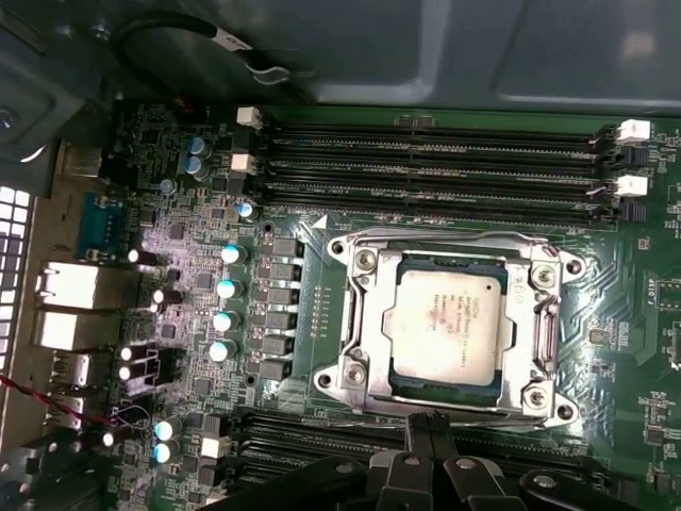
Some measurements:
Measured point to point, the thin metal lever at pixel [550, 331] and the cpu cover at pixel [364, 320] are 7.1 cm apart.
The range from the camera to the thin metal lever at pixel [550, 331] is 15.9 cm.
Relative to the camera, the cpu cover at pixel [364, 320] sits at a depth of 17.1 cm.
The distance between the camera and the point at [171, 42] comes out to 14.9 cm.
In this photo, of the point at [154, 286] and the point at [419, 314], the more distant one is the point at [154, 286].
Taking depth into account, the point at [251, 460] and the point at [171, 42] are 16.5 cm apart.
